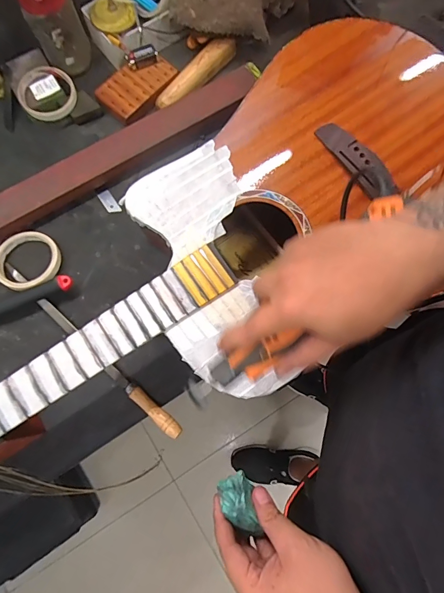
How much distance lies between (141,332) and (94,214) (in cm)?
25.1

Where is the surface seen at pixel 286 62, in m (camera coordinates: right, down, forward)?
(0.083, -0.302, 0.474)

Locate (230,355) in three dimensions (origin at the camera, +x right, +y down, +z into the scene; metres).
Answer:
(0.007, 0.049, 0.308)

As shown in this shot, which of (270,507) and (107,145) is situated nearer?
(270,507)

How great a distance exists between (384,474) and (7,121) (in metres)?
0.704

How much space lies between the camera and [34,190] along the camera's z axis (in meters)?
0.535

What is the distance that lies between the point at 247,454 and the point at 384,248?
1022mm

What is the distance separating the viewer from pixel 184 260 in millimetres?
420

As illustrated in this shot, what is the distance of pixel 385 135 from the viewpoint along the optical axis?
45.2 cm

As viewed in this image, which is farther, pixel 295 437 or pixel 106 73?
pixel 295 437

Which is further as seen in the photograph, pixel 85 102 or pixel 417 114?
pixel 85 102

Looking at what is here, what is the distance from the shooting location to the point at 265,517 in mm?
317

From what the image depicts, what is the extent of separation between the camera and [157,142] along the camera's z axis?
56.8 cm

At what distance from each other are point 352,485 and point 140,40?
66.2 centimetres

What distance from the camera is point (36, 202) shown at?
1.751 ft

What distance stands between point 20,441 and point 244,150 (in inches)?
17.97

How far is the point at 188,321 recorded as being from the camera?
16.11 inches

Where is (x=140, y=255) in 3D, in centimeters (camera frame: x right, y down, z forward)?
(-12.1, -6.1, 54.4)

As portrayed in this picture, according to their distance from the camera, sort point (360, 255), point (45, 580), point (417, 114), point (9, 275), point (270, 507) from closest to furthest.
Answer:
1. point (360, 255)
2. point (270, 507)
3. point (417, 114)
4. point (9, 275)
5. point (45, 580)

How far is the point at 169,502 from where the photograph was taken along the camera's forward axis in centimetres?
117.4

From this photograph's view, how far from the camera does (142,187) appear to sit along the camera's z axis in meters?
0.448

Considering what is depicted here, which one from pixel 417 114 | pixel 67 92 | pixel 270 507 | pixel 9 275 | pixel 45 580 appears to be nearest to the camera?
pixel 270 507

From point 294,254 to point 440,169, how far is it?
0.492ft
